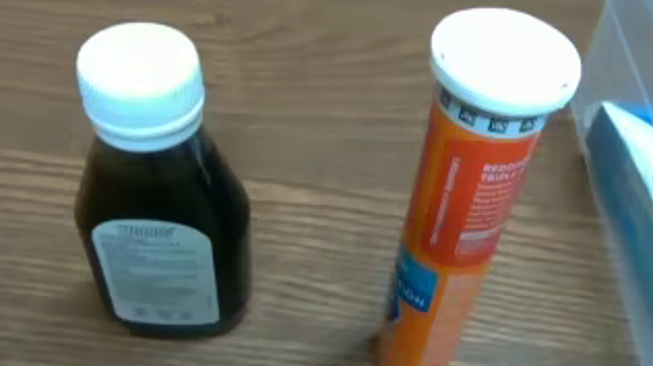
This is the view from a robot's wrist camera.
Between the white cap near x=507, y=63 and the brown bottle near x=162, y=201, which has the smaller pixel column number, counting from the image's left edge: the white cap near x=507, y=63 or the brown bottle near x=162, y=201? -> the brown bottle
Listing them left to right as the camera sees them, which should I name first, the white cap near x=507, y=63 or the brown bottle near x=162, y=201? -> the brown bottle
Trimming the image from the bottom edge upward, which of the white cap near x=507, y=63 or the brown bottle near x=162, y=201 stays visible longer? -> the white cap
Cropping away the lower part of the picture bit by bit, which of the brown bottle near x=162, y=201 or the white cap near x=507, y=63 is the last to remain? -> the white cap
